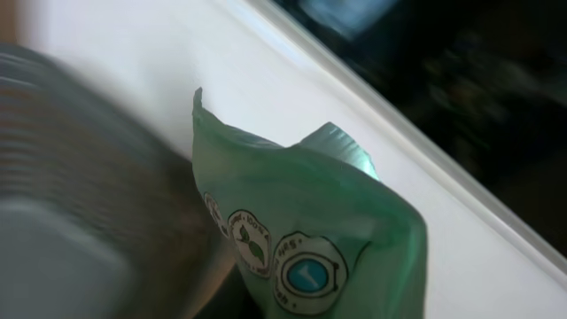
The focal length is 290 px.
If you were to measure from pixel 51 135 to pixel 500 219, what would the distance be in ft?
2.20

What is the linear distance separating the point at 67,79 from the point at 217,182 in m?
0.33

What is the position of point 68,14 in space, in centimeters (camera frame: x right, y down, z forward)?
(-34.2, -23.0, 44.9)

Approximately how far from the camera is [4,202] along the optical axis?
0.39m

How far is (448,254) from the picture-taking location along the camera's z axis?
55.5cm

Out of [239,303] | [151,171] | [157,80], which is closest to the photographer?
[239,303]

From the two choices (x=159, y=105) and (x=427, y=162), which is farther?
(x=159, y=105)

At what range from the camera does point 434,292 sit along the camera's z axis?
24.98 inches

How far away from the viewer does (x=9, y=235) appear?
0.38 meters

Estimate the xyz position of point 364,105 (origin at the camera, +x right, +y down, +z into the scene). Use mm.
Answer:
(116, -80, 421)

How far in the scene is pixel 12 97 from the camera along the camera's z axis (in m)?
0.31

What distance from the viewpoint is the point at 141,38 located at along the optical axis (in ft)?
1.46

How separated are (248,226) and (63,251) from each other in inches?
18.22

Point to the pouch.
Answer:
(301,221)

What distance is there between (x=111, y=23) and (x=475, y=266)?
77.6 centimetres

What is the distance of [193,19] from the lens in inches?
15.89

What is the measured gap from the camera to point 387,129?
17.04 inches

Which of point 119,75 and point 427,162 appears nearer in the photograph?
point 427,162
